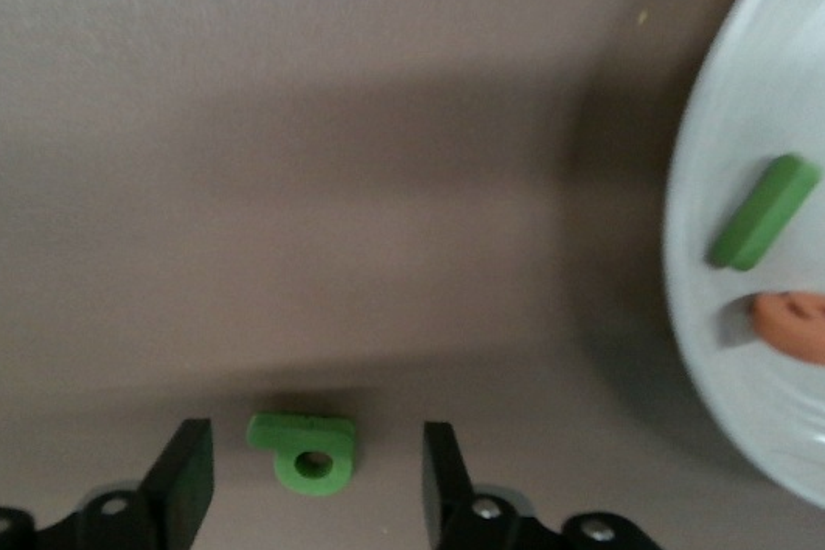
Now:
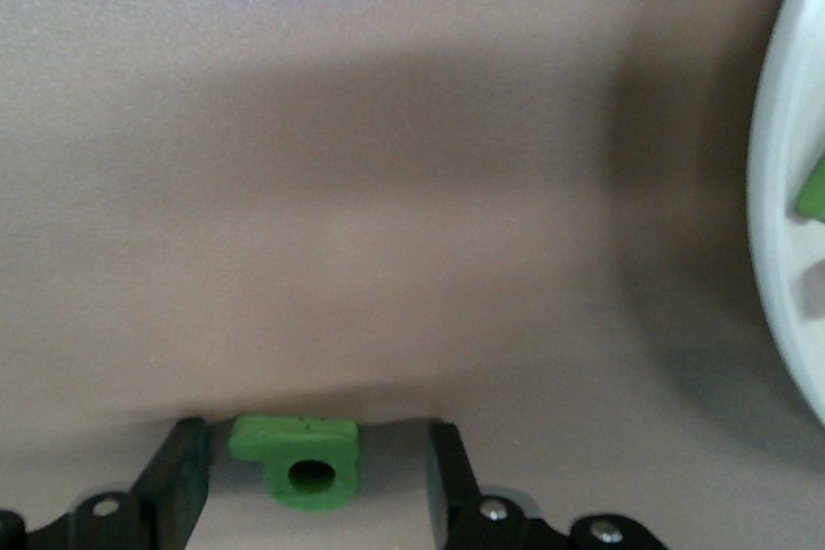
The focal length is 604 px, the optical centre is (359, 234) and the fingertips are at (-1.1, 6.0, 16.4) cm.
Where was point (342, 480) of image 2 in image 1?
[339, 468]
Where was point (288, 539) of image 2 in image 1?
[292, 517]
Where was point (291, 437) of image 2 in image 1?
[297, 432]
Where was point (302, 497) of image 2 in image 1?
[305, 482]
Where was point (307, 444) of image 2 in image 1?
[311, 438]
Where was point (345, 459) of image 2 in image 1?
[343, 451]
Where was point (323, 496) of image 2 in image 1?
[323, 481]
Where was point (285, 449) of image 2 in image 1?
[292, 442]
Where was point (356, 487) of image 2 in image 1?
[351, 473]
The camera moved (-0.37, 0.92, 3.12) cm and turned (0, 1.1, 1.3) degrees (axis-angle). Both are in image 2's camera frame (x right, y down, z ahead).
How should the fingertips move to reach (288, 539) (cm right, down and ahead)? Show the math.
In image 1: (292, 517)
Lens distortion: small
With the camera's turn undone = (292, 517) rotated by (0, -1.1, -1.3) degrees = (287, 519)
Shift in y = 519 - 539 = -20 px
Pixels from centre = 519 - 234 = 285 px
Depth = (focal length * move down - pixels from centre * move ahead) / shift = (604 * 0.92 - 285 * 3.12) / (-20) = (555.68 - 889.2) / (-20) = -333.52 / (-20) = 16.7 cm
Right of the camera = (x - centre x) * depth / focal length = (288 - 359) * 16.7 / 604 = -2.0 cm
Down from the camera = (y - centre y) * depth / focal length = (539 - 234) * 16.7 / 604 = 8.4 cm
From the fingertips = (right, down, depth) - fingertips = (-2.0, 8.4, 16.7) - (-1.1, 6.0, 16.4) = (-0.9, 2.4, 0.3) cm
Would closing now pinch that exact spot? no
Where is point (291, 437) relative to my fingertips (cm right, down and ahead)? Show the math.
In image 1: (297, 432)
Lens distortion: small
With the camera's turn undone = (297, 432) rotated by (0, -1.1, -1.3) degrees = (290, 434)
Shift in y = 434 - 437 = -3 px, too small to triangulate
Estimated depth: about 14.6 cm
Right of the camera = (x - centre x) * depth / focal length = (291 - 359) * 14.6 / 604 = -1.6 cm
Down from the camera = (y - centre y) * depth / focal length = (437 - 234) * 14.6 / 604 = 4.9 cm
From the fingertips = (right, down, depth) - fingertips = (-1.6, 4.9, 14.6) - (-1.1, 6.0, 16.4) = (-0.5, -1.1, -1.8) cm
Would closing now pinch that exact spot? maybe
